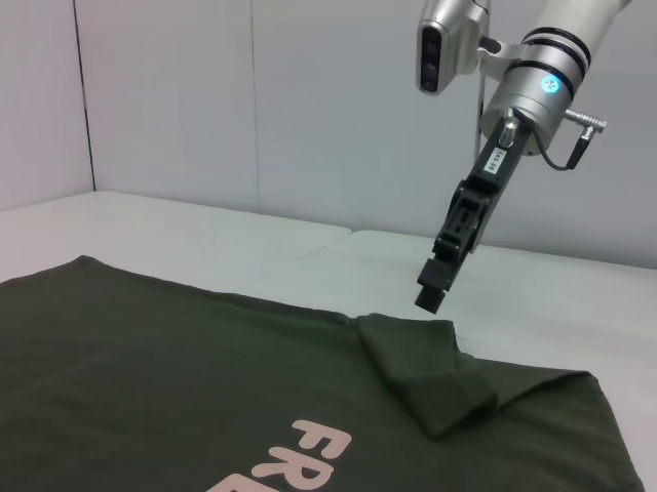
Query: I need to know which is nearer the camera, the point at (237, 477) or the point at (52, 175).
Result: The point at (237, 477).
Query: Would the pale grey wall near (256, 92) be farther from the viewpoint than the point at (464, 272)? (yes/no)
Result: Yes.
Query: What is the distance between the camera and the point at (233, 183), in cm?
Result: Around 102cm.
